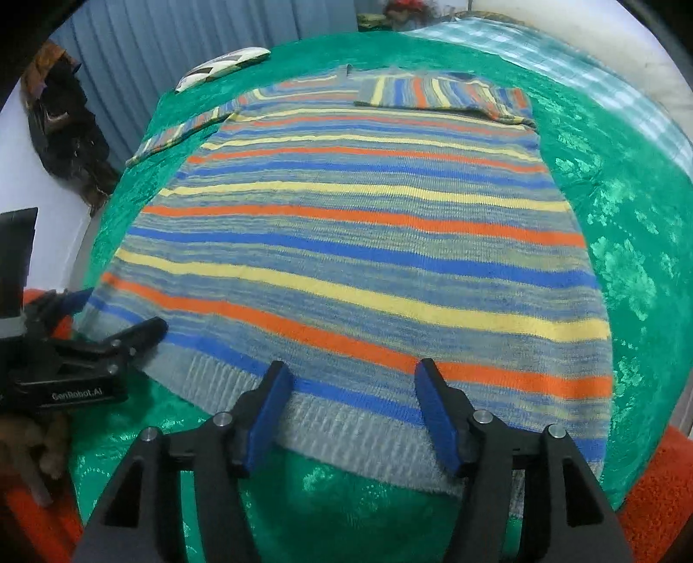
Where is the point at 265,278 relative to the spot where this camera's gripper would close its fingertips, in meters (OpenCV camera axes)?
(-0.043, -0.045, 0.002)

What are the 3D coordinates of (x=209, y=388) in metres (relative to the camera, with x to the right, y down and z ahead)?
(-0.065, 0.043, 0.106)

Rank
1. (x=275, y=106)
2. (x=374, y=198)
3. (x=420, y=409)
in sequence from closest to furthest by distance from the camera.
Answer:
(x=420, y=409)
(x=374, y=198)
(x=275, y=106)

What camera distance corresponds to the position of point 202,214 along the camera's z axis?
170 mm

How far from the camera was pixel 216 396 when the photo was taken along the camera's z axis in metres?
0.10

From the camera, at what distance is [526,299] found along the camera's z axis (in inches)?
3.90

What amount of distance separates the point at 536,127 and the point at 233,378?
33.7cm

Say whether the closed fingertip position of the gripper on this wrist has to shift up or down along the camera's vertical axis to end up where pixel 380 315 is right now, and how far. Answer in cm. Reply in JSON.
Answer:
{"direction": "up", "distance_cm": 2.8}

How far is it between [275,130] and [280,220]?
0.15 metres

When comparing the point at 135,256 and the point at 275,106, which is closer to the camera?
the point at 135,256

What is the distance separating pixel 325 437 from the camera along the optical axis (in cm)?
9.3

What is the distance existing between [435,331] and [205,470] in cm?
9.6

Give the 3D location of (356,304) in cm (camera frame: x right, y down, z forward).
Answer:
(0.3, 0.4, 11.6)

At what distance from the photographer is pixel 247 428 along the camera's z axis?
0.07 metres

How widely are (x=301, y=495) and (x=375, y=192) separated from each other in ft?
0.53

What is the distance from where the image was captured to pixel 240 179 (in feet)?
0.60

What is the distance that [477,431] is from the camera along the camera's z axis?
0.211 feet

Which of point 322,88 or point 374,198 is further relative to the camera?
point 322,88

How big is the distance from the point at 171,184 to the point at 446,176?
24.6 centimetres

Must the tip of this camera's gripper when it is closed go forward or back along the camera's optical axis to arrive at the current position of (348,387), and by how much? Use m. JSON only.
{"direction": "back", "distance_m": 0.028}

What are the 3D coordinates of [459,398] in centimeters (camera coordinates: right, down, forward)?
(3.7, 3.4, 7.9)

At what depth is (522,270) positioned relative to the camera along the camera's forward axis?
0.10 m

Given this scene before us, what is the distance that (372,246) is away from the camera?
0.13 m

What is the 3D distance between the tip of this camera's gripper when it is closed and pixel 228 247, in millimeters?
101

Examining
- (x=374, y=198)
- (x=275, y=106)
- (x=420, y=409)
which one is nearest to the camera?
(x=420, y=409)

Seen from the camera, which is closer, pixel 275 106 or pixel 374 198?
pixel 374 198

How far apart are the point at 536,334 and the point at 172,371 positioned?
17.5 centimetres
